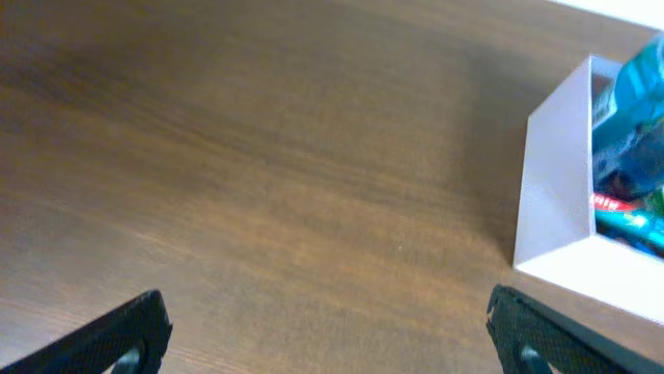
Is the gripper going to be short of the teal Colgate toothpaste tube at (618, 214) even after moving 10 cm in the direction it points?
yes

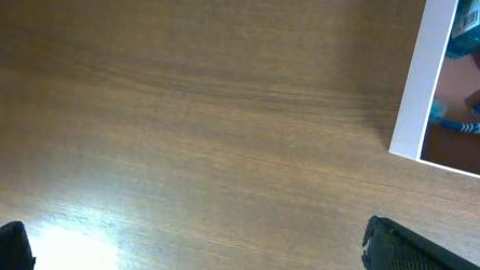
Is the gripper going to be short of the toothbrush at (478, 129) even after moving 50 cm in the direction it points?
no

